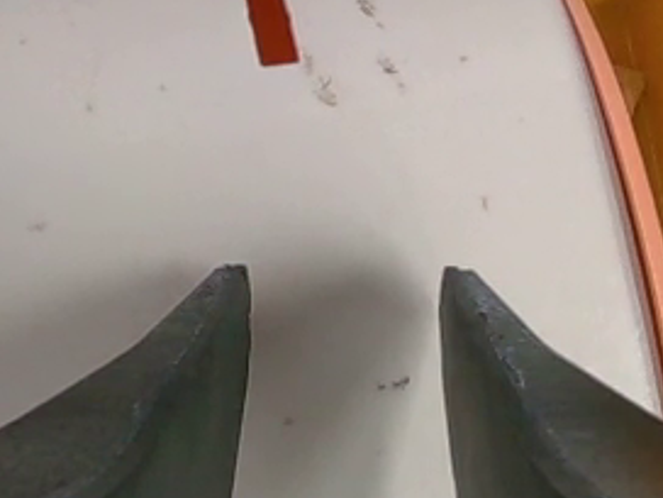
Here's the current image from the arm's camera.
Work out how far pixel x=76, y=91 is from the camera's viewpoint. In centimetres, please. 16.2
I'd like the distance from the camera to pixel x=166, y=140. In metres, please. 0.163
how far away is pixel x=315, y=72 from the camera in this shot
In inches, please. 6.7
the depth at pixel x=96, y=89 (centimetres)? 16.3
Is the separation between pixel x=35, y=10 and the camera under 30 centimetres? yes
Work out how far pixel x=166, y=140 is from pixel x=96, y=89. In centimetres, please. 1.5
